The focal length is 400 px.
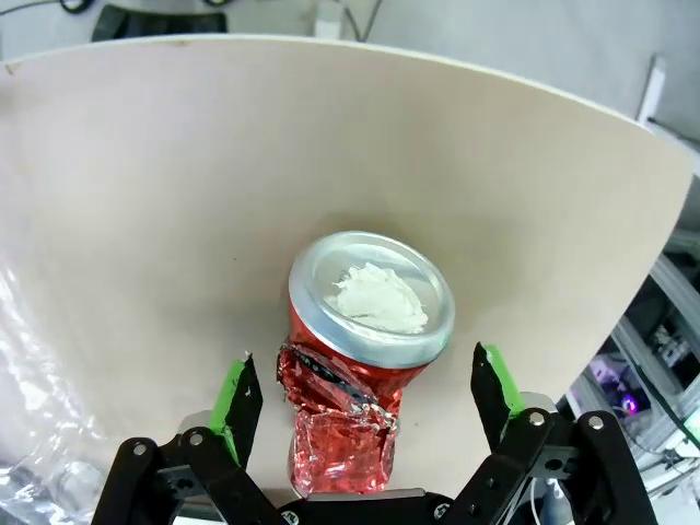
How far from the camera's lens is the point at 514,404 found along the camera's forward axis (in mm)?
102

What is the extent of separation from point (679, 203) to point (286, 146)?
168mm

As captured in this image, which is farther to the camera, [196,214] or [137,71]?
[196,214]

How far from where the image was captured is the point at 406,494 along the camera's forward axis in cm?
8.1

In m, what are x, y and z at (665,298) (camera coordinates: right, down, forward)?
(1.111, 0.101, 1.083)

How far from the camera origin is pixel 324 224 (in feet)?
0.413

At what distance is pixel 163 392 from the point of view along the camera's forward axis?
17.5 centimetres

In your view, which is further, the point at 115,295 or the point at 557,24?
the point at 557,24

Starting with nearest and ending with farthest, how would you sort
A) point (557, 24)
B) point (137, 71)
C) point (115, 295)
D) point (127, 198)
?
point (137, 71) < point (127, 198) < point (115, 295) < point (557, 24)

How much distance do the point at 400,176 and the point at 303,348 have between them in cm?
5.8

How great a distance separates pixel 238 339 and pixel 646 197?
0.179m

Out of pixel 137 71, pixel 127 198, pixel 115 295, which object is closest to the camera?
pixel 137 71

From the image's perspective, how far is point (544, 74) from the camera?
0.888m

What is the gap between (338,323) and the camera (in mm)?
97

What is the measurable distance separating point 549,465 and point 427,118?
4.03 inches

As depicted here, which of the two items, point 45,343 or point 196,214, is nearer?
point 196,214

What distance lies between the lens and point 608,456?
0.072 metres

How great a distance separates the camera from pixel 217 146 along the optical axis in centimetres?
10.6

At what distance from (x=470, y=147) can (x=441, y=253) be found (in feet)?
0.131

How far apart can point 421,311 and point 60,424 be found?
24.4cm

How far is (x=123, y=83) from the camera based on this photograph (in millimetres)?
90

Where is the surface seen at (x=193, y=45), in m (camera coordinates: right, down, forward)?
(-0.041, -0.059, 0.087)

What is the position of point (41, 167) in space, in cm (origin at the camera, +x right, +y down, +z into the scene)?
(-10.1, -3.3, 9.9)
